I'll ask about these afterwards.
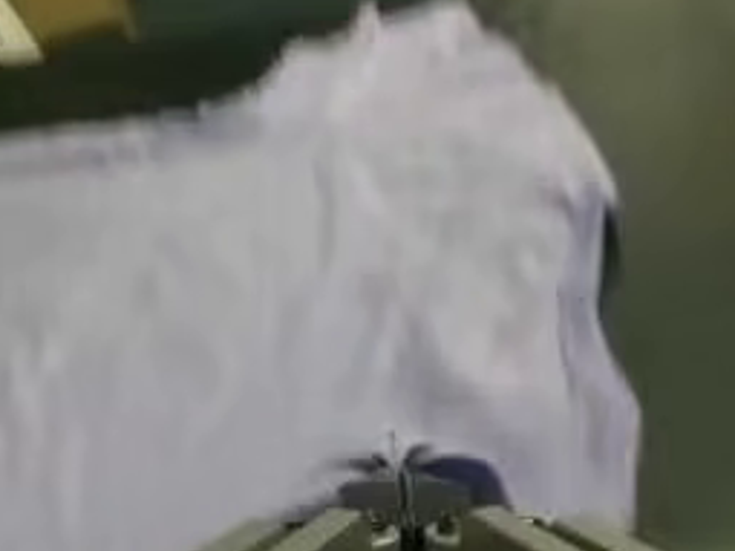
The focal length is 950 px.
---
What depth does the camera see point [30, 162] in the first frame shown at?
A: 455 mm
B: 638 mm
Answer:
B
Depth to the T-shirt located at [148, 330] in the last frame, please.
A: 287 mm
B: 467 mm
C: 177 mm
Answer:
B
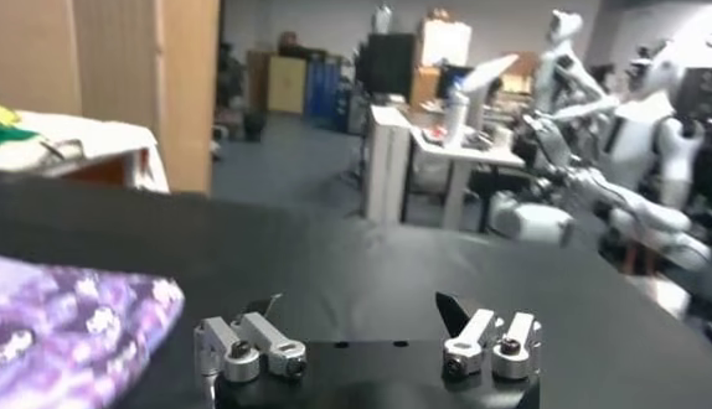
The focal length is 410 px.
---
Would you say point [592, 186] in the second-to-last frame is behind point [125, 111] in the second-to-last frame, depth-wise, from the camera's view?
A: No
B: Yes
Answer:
A
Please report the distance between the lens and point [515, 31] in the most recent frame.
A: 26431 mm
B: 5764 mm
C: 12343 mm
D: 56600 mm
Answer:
B
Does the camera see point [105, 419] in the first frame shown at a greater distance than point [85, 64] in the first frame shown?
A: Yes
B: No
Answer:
B
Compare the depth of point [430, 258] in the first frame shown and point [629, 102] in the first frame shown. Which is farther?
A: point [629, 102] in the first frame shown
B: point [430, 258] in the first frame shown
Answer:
A
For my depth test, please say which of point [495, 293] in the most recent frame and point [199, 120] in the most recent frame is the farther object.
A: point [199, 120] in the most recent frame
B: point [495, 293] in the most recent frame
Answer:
A
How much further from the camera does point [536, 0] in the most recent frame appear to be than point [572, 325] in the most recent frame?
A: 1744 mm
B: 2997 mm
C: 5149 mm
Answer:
C
